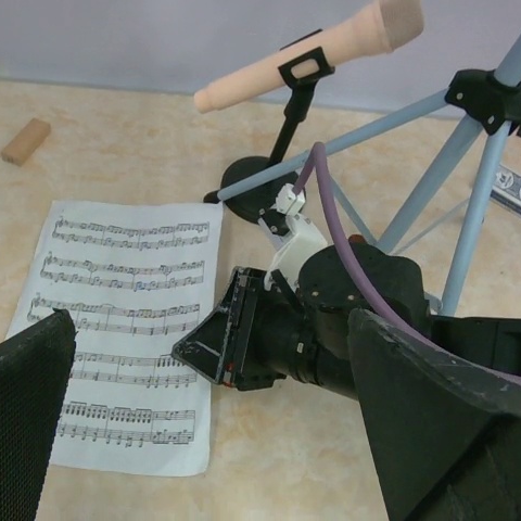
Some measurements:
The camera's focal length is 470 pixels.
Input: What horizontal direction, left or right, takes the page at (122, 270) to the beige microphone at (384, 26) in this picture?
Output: right
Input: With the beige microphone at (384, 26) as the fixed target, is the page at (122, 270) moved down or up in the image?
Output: up
